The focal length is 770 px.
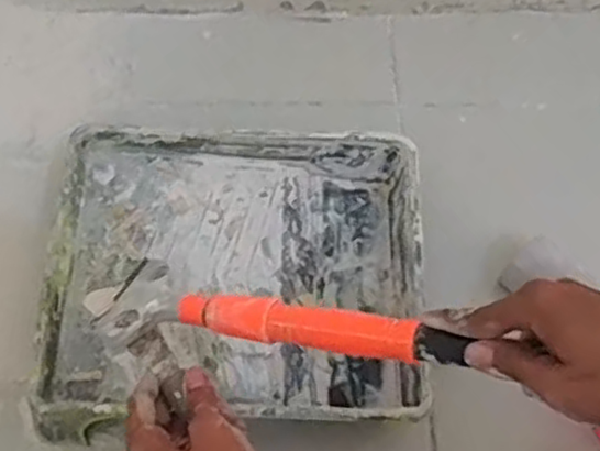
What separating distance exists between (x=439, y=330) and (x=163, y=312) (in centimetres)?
20.1

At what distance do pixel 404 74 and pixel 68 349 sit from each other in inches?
18.73

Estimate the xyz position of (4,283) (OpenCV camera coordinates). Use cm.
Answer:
(-29.1, 5.7, 75.9)

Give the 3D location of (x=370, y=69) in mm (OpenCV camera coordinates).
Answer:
(83, -181, 889)

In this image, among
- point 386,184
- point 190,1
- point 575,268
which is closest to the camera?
point 575,268

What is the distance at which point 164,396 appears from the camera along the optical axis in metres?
0.55

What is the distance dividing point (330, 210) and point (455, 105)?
0.650ft

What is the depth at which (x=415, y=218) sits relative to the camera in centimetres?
72.7

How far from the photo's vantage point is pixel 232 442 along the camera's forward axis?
485 mm

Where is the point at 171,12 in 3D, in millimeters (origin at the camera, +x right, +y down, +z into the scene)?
(-151, -252, 903)

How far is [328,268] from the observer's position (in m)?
0.77

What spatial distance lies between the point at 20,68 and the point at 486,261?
1.832 ft

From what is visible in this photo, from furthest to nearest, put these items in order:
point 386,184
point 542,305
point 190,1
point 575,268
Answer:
point 190,1, point 386,184, point 575,268, point 542,305

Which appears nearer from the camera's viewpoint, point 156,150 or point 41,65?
point 156,150

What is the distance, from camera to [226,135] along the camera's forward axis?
76.3 cm

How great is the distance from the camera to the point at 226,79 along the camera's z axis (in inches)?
34.91

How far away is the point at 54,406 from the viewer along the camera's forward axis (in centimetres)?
64.5

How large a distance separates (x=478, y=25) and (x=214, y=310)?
0.55 m

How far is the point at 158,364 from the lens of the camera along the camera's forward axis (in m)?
0.56

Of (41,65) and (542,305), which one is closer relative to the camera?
(542,305)

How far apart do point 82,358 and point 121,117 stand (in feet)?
0.95

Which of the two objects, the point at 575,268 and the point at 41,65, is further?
the point at 41,65

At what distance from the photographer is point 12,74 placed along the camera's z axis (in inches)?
34.23
